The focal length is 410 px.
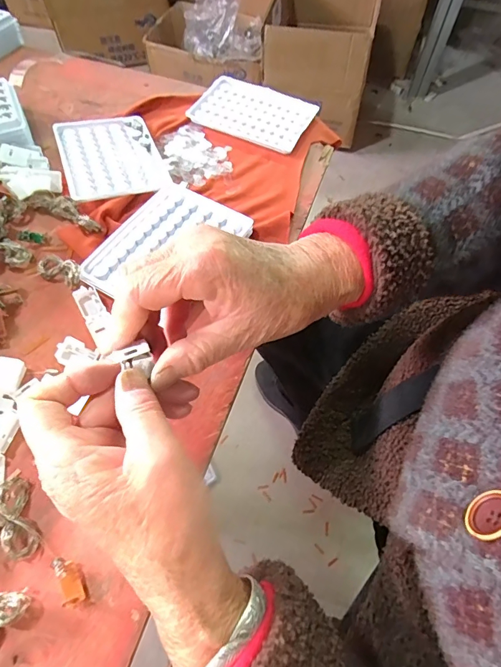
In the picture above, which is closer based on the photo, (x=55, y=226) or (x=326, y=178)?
(x=55, y=226)

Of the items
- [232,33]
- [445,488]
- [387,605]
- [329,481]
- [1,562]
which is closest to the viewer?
[445,488]

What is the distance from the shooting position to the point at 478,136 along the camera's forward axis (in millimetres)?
1390

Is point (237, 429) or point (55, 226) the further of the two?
point (237, 429)

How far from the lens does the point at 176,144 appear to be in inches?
17.42

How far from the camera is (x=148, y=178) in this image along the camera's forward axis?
404mm

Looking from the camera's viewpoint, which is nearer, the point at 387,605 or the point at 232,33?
the point at 387,605

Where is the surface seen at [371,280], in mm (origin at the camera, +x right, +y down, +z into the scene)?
(75, -33, 256)

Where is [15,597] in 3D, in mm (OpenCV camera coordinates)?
(-131, 147, 230)

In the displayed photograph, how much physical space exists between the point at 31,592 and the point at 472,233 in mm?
349

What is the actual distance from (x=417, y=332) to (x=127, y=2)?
4.796ft

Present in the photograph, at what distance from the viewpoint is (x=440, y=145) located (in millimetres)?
1356

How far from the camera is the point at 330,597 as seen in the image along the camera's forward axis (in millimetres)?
703

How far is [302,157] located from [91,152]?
0.222m

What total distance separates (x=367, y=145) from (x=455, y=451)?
1.312 meters

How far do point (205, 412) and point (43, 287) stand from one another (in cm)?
17.8

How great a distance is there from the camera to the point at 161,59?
121.5 centimetres

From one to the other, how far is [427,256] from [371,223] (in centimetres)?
4.3

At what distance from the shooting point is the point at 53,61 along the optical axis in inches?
20.86

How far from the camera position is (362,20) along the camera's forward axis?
127.5 centimetres

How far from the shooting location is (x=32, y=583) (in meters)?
0.241

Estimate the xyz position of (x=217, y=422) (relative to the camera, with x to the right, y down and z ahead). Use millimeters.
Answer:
(-24, 64, 293)

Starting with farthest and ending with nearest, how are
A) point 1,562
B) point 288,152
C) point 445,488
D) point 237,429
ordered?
point 237,429 > point 288,152 > point 1,562 > point 445,488
